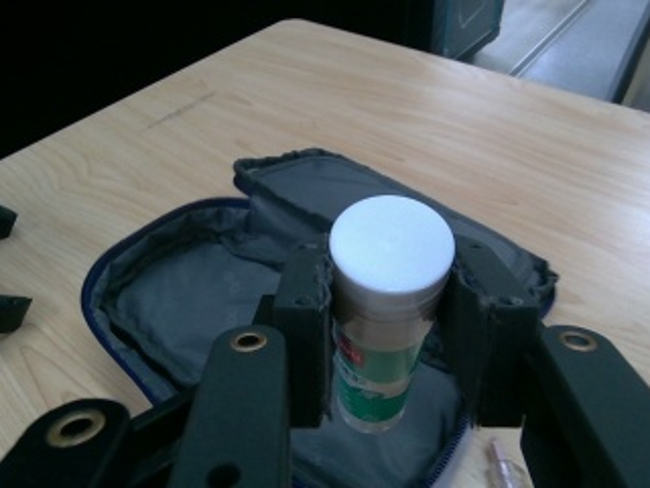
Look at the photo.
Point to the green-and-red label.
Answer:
[376, 364]
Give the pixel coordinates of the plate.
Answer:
This photo doesn't show any plate.
